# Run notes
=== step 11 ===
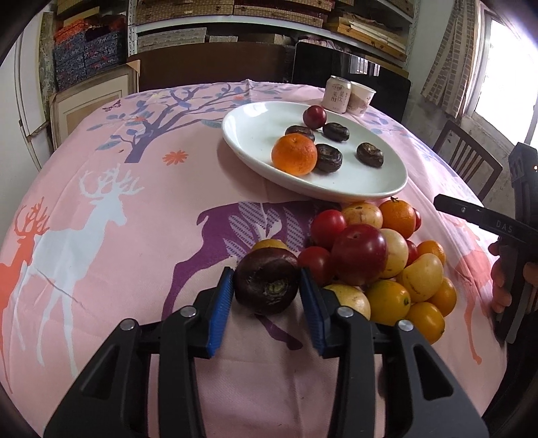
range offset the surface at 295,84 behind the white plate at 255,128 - 11.4 inches
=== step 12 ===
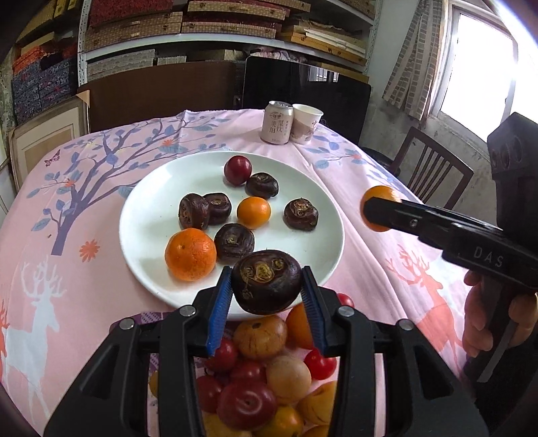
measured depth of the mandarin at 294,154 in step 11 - 7.5 inches
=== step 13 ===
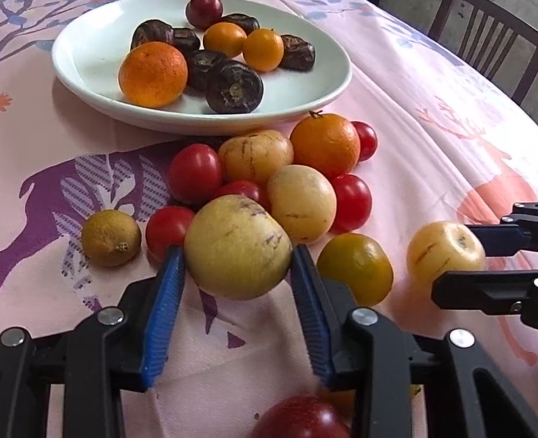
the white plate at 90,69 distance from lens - 8.8 inches
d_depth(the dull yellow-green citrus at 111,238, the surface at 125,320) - 2.3 inches
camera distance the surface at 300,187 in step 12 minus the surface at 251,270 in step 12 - 7.3 inches
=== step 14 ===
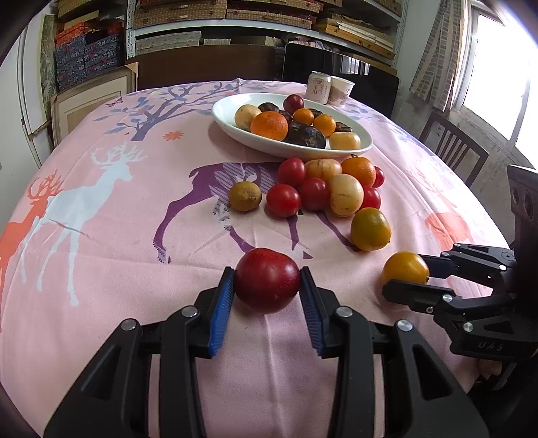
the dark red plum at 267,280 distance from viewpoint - 4.1 inches
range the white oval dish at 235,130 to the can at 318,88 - 15.3 inches
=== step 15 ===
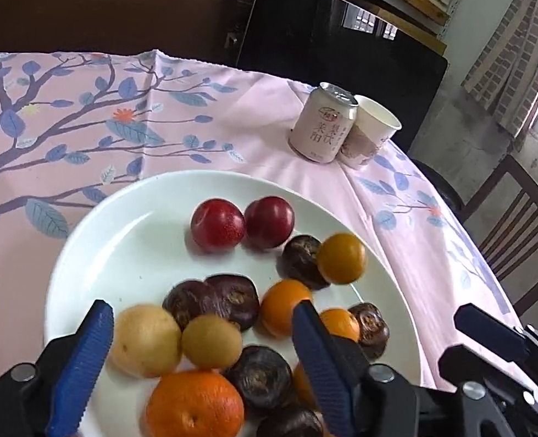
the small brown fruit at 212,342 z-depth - 6.0 inches
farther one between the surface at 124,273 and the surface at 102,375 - the surface at 124,273
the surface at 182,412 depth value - 5.0 inches
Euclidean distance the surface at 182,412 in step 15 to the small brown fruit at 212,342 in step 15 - 1.5 inches
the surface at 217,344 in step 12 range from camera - 2.9 inches
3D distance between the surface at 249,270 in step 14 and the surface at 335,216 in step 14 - 4.8 inches
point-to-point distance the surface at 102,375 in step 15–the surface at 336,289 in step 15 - 7.4 inches
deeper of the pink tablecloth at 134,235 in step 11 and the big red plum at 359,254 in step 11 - the pink tablecloth
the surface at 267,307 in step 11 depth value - 4.4 inches
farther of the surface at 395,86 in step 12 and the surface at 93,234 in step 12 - the surface at 395,86 in step 12
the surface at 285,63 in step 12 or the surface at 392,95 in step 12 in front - the surface at 285,63 in step 12
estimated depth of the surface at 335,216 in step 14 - 7.7 inches
